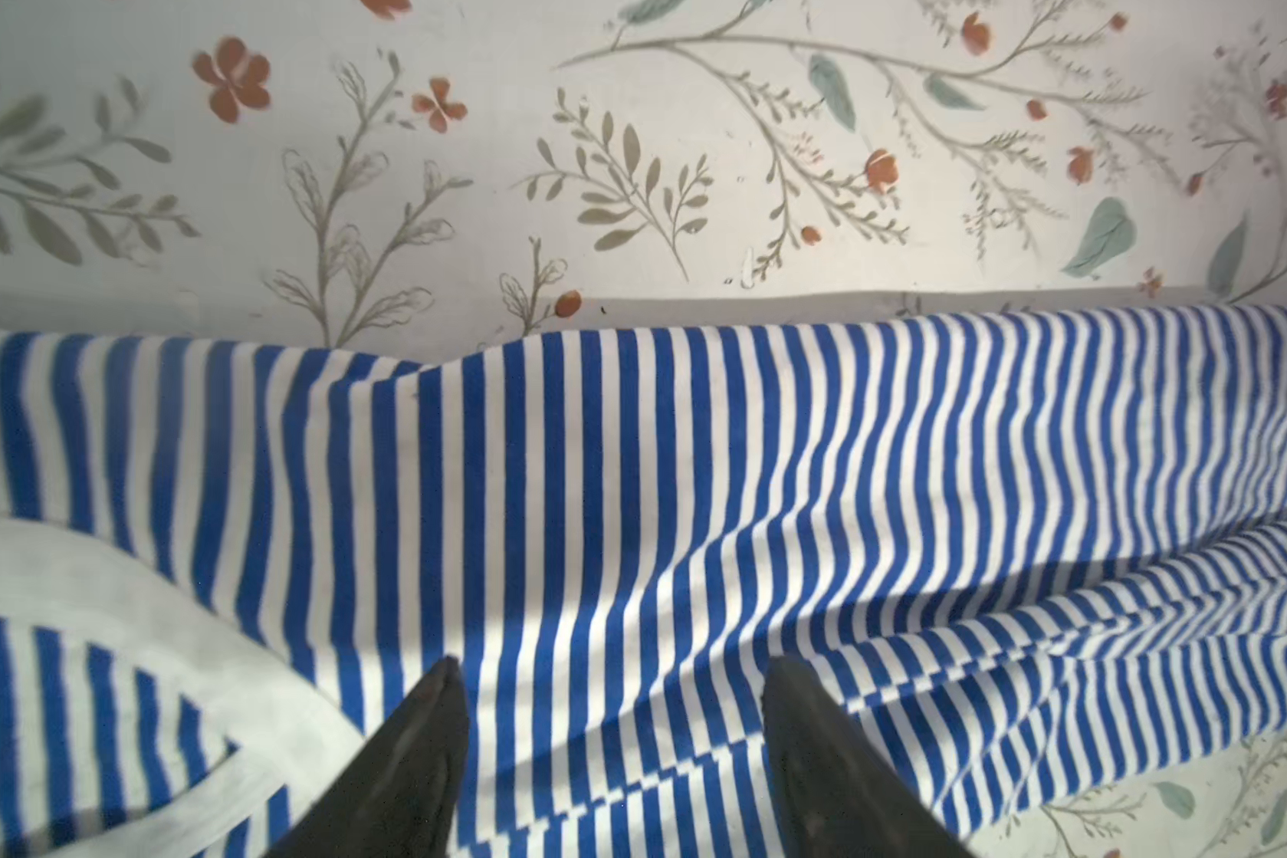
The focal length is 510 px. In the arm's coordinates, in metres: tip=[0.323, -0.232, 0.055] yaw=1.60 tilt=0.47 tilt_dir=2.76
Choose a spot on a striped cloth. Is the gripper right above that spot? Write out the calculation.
Striped cloth: pixel (1014, 514)
Going straight down, the gripper lands at: (594, 607)
Gap right in the image ≈ 0.126 m
Gap up in the image ≈ 0.014 m
Image right, in the arm's axes = (cos(yaw), sin(yaw)) = (cos(1.60), sin(1.60)) = (-0.029, 1.000)
Image up, in the arm's axes = (-sin(yaw), cos(yaw)) = (-1.000, -0.029)
Move = gap right * image right + gap up * image up = 0.126 * (-0.029, 1.000) + 0.014 * (-1.000, -0.029) = (-0.018, 0.126) m
Target = tip + move = (0.323, -0.232) + (-0.018, 0.126) = (0.305, -0.106) m
Distance to move = sqrt((-0.018)^2 + 0.126^2) = 0.127 m
Lined up (within 0.02 m)? 0.127 >= 0.02, so no
